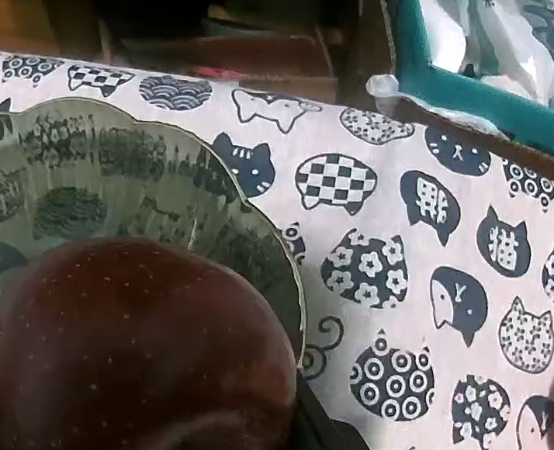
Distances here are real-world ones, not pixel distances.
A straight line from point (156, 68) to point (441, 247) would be 56.3 centimeters long.
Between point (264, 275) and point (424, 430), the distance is 10.0 centimeters.
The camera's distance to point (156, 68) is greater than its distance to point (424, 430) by 48.2 centimeters.
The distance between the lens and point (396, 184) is 23.0 centimeters.
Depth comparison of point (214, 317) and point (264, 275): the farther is point (264, 275).
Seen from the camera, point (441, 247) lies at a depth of 22.6 centimeters.
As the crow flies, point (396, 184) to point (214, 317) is 16.9 centimeters.
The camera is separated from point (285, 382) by 9.1 centimeters.
